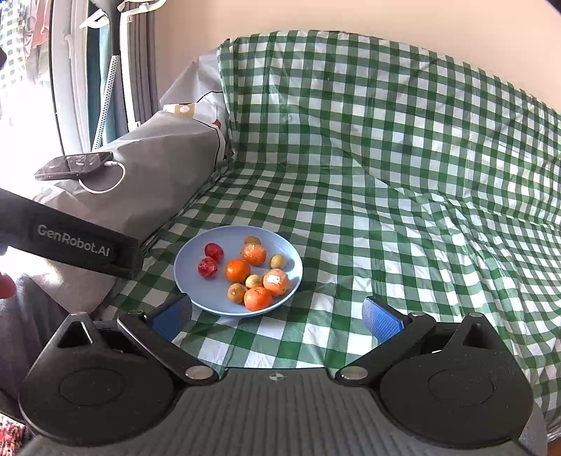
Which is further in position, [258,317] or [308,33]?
[308,33]

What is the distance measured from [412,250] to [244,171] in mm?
480

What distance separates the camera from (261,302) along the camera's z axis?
1.106 ft

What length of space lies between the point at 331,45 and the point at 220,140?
414 mm

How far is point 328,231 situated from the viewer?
519 millimetres

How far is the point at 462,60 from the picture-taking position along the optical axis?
1.762 feet

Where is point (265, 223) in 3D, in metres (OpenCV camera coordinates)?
(-0.025, -0.024, 0.527)

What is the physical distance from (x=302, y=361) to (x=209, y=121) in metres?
0.596

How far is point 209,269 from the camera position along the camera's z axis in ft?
1.245

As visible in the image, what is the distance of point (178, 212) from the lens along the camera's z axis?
516 millimetres

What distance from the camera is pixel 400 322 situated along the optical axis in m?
0.091

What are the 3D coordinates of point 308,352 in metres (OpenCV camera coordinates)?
(0.038, 0.147, 0.307)

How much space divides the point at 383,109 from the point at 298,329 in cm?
60.9

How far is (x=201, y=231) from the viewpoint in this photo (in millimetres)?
492

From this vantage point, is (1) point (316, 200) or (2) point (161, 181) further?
(1) point (316, 200)

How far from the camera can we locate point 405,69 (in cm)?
55.8

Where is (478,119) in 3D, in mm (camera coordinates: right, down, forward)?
(587, -338, 547)

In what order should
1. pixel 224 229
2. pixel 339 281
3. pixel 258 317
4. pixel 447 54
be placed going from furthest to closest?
pixel 447 54 > pixel 224 229 > pixel 339 281 > pixel 258 317

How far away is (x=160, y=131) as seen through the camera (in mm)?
501

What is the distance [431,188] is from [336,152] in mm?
296

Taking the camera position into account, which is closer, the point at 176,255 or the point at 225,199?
the point at 176,255

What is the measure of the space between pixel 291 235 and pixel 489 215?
0.584 metres

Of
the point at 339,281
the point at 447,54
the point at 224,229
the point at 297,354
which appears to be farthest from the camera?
the point at 447,54
